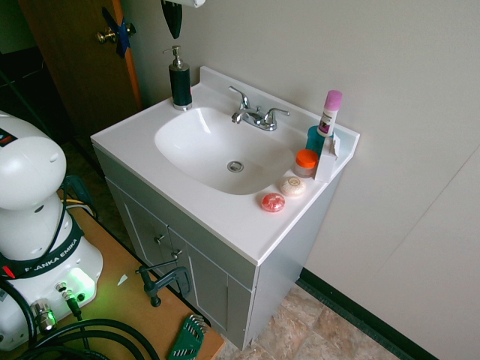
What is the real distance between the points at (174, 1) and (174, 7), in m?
0.021
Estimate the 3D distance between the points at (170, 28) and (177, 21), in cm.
3.7
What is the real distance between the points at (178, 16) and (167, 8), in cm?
3.4
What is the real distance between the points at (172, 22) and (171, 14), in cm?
2.2
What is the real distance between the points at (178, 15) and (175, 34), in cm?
5.5
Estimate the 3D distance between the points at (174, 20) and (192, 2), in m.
0.095
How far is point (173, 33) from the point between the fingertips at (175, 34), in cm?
0.8
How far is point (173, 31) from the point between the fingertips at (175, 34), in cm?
1.0
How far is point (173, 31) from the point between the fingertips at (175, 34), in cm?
1.2
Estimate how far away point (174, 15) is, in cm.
84.7
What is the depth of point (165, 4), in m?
0.837
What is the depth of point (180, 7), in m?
0.838
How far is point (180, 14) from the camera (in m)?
0.856
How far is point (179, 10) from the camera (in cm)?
84.2
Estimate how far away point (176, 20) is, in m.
0.855
